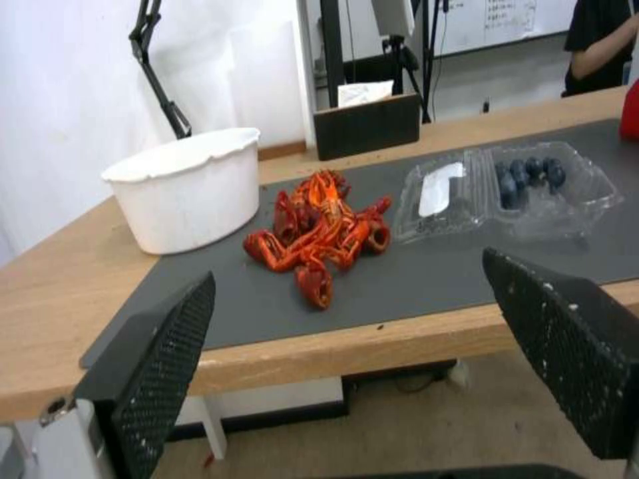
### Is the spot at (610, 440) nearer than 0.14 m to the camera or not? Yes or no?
yes

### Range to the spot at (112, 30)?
0.757 m

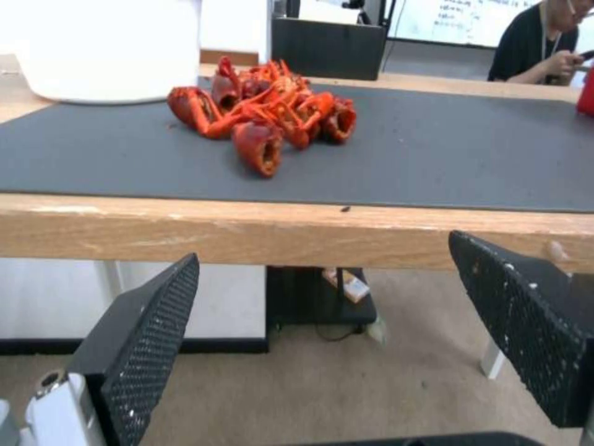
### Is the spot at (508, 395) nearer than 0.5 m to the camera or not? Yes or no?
no

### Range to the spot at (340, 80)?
0.605 m

